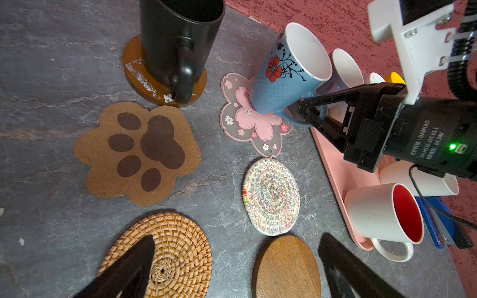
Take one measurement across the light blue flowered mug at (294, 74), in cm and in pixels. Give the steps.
True size ≈ 7.7 cm
Edges: (263, 62), (321, 85)
Apparent size = √((321 - 263)² + (85 - 62)²) = 62 px
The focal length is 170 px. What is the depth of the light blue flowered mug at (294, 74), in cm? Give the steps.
Distance = focal length × true size / apparent size = 170 × 7.7 / 62 = 21.1 cm
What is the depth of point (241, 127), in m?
0.272
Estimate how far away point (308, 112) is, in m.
0.218
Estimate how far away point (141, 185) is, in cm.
18.5
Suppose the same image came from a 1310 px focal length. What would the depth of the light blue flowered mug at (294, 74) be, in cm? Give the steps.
Distance = focal length × true size / apparent size = 1310 × 7.7 / 62 = 162.7 cm
